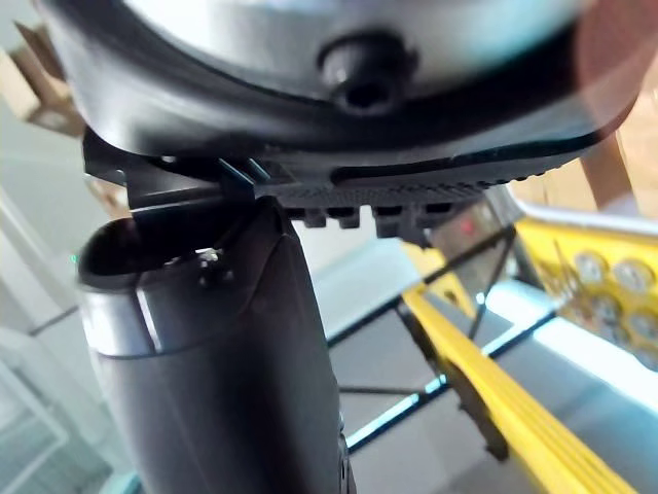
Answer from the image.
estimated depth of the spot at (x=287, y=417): 6 cm
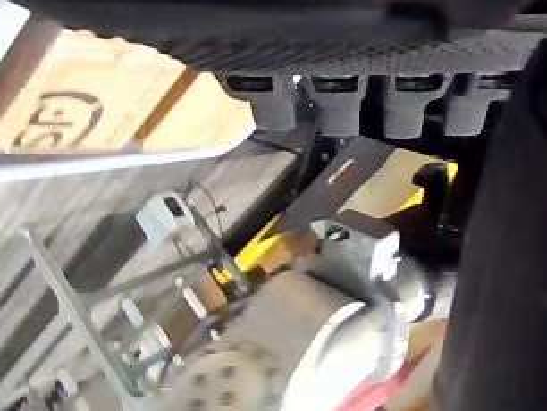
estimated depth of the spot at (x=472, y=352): 6 cm
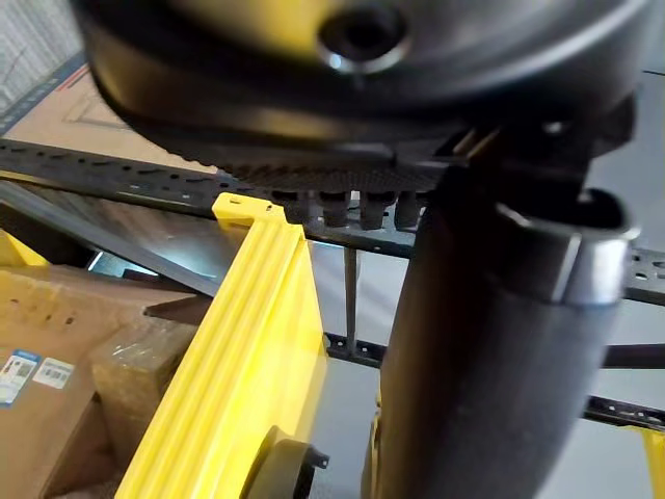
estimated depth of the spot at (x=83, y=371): 37 cm
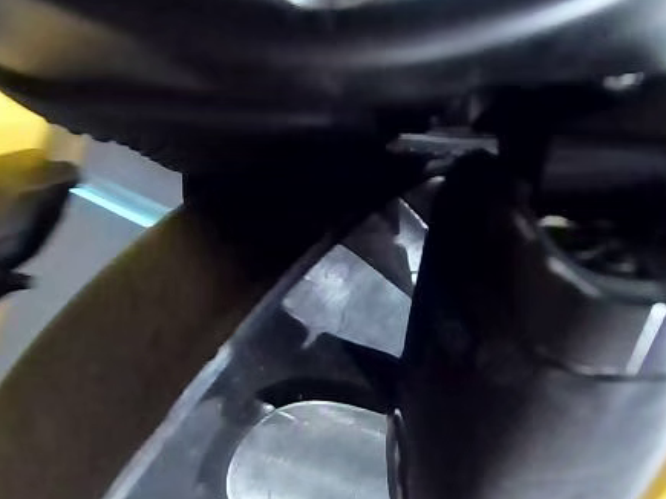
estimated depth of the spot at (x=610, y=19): 5 cm
